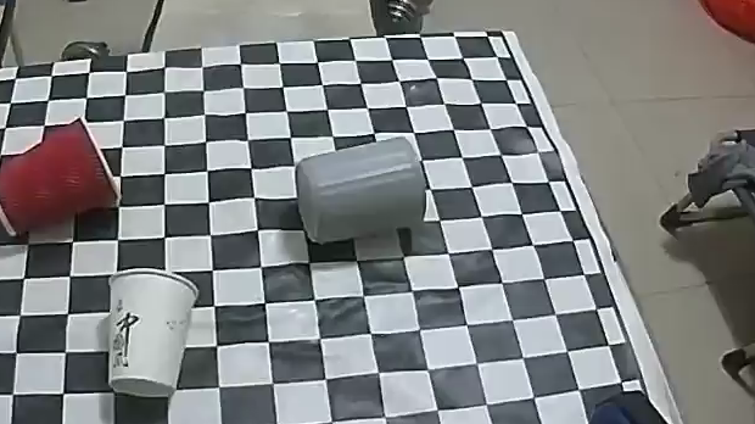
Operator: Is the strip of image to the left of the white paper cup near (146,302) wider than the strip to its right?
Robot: no
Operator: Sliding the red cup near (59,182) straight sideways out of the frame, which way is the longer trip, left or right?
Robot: right
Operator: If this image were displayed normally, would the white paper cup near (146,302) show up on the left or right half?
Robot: left
